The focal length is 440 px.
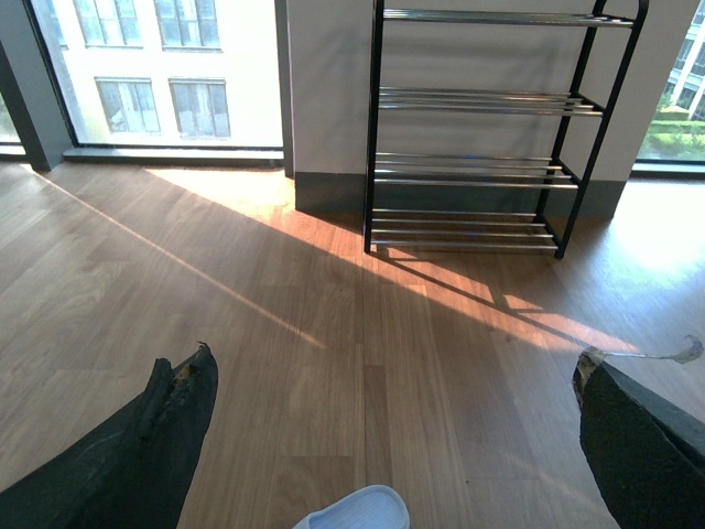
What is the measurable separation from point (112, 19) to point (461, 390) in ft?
5.084

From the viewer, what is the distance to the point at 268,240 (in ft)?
3.637

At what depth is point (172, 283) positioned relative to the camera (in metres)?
0.941

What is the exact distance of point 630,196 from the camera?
1383mm

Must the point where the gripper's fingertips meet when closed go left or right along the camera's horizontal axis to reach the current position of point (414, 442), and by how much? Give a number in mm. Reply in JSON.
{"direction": "right", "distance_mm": 84}

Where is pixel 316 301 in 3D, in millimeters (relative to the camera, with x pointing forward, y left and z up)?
(897, 72, -62)

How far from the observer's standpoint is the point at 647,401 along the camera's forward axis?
80 millimetres

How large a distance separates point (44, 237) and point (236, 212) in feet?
1.581

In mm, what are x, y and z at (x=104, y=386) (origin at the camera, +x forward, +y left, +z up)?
(703, 399, -186)

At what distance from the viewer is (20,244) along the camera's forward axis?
1079 mm

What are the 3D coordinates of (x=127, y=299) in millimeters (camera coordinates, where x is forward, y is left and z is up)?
(893, 459, -58)

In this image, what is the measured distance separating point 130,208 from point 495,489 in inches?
45.82

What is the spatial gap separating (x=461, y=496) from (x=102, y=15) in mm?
1685

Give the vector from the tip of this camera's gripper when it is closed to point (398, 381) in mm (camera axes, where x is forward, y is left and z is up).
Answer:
(631, -68, -164)

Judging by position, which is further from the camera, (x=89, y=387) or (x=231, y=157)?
(x=231, y=157)

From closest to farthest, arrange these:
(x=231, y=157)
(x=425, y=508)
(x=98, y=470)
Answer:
(x=98, y=470)
(x=425, y=508)
(x=231, y=157)

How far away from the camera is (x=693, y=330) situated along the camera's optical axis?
84.5cm

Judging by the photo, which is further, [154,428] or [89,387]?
[89,387]

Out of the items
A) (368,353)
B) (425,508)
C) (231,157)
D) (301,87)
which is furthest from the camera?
(231,157)

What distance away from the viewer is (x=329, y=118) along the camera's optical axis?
3.662ft

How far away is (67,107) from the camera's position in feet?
4.973

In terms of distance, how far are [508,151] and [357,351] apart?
756 millimetres

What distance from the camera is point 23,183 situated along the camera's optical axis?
1.417 meters

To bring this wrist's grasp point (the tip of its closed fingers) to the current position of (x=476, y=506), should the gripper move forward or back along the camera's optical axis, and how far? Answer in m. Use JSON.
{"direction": "forward", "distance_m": 0.468}

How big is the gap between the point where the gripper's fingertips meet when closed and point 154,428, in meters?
0.051

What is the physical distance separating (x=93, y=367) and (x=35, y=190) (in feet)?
3.103

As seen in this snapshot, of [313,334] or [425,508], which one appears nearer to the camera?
[425,508]
